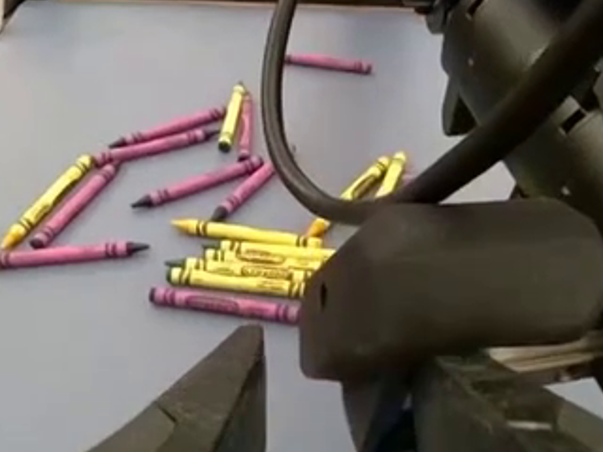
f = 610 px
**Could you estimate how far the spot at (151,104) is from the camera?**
The depth is 47.9 cm.

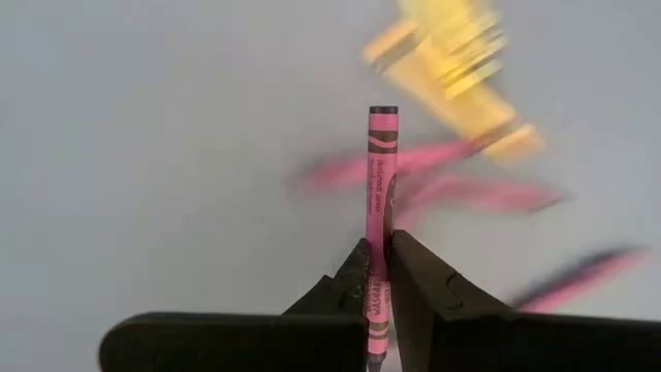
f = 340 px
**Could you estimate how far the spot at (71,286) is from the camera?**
The depth is 12.8 cm.

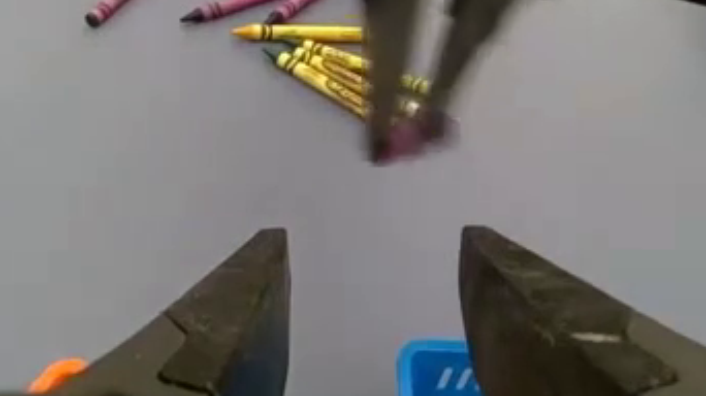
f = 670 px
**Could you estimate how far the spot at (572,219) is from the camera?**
The depth is 34.8 cm.

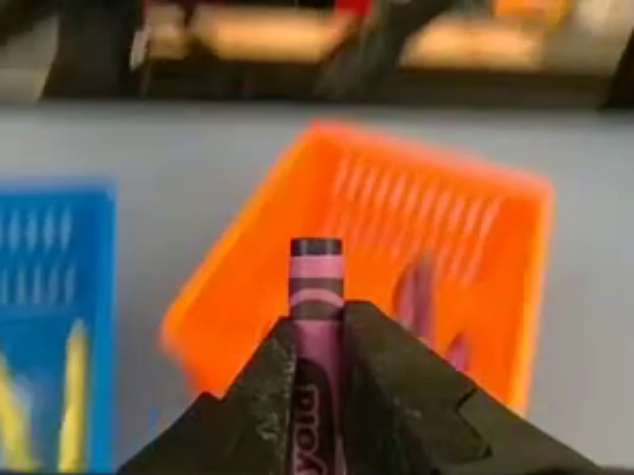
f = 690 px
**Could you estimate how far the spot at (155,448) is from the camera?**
The depth is 6.2 cm.

